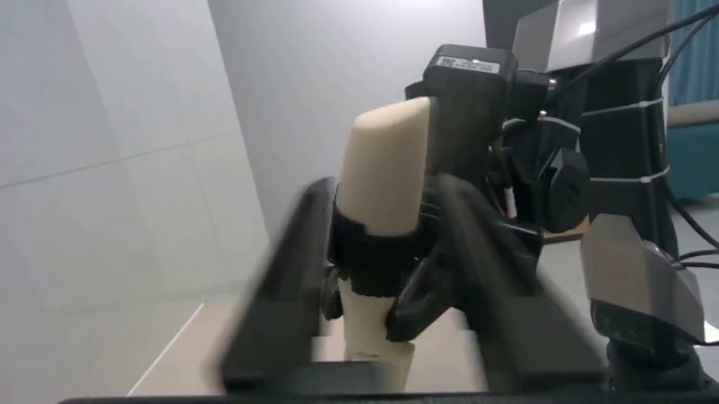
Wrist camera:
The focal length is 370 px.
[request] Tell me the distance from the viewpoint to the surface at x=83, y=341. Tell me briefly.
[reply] The surface at x=83, y=341 appears at a camera distance of 59.9 cm.
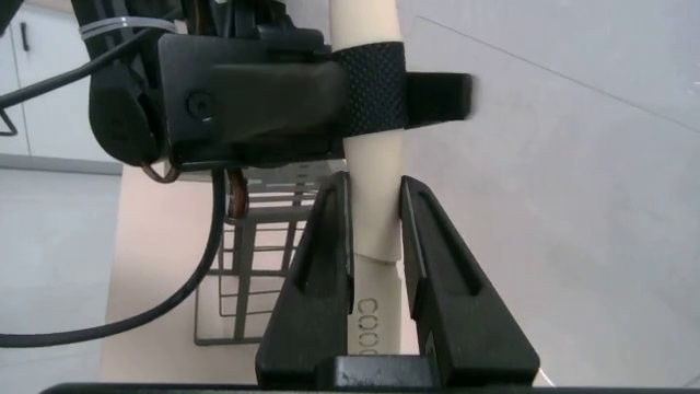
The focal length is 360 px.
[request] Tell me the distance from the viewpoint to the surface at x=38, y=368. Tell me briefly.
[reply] The surface at x=38, y=368 appears at a camera distance of 109.1 cm.
